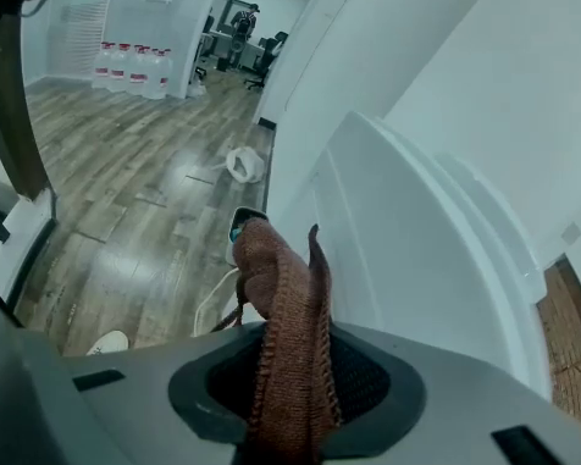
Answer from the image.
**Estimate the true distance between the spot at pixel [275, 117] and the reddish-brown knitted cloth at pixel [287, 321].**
2366 millimetres

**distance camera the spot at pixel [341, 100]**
517 millimetres

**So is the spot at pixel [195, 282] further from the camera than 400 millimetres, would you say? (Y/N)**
Y

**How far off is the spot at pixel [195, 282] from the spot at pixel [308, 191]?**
772 millimetres

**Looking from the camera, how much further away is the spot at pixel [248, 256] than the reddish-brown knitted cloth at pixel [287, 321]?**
31 millimetres

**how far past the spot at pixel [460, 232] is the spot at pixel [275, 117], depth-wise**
1919 millimetres

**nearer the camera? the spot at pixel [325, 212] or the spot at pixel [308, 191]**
The spot at pixel [325, 212]

